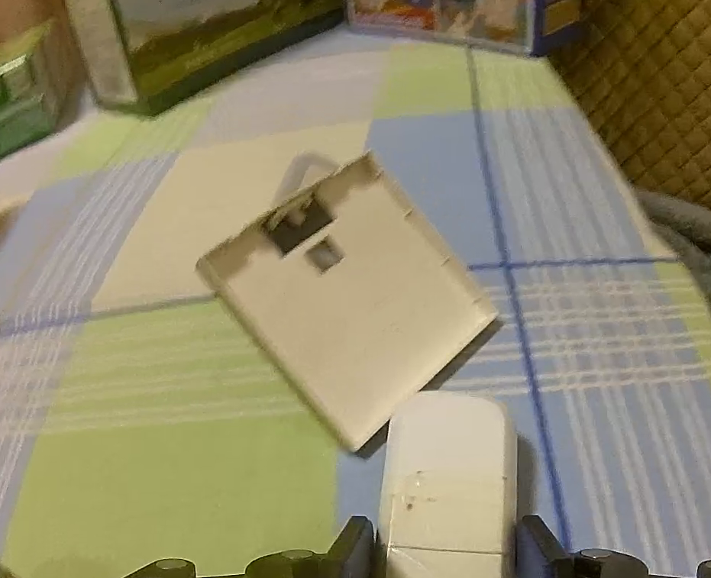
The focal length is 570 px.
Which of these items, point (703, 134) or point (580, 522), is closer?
point (580, 522)

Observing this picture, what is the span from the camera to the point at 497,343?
0.755 ft

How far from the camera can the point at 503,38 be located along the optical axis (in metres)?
0.477

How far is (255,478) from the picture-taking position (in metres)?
0.201

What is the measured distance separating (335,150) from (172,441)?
0.745 feet

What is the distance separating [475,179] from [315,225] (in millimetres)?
139

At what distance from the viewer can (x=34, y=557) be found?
0.187 metres

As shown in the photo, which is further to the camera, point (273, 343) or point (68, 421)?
point (68, 421)

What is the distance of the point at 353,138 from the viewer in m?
0.388

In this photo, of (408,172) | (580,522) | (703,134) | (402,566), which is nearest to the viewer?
(402,566)

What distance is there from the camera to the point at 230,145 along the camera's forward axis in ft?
1.358

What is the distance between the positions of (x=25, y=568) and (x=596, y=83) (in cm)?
64.4

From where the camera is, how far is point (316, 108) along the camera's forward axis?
1.434 ft

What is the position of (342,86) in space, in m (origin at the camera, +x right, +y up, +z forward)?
(-0.015, 0.172, 0.464)

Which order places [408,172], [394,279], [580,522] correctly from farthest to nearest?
[408,172]
[394,279]
[580,522]

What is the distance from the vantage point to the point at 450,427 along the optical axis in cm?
14.7

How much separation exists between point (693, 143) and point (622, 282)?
1.582 ft

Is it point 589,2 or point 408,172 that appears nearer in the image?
point 408,172

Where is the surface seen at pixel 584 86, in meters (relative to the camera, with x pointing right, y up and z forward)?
(0.239, 0.231, 0.565)

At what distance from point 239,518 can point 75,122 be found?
516 millimetres

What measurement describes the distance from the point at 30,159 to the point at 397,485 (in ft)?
1.740

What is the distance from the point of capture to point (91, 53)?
0.491 m

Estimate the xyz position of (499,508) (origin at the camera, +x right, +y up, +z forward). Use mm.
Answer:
(35, -54, 132)
